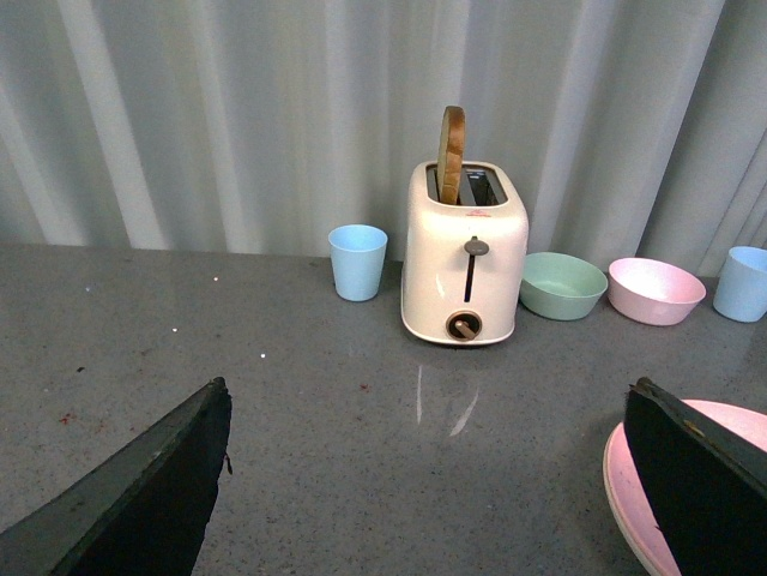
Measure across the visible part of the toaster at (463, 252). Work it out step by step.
Real size ≈ 12.6 cm
Endpoints: (406, 248), (523, 258)
Size in pixels = √((523 − 406)² + (258 − 248)²) = 117 px
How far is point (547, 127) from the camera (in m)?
0.638
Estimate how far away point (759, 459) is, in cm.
7.4
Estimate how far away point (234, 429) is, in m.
0.456
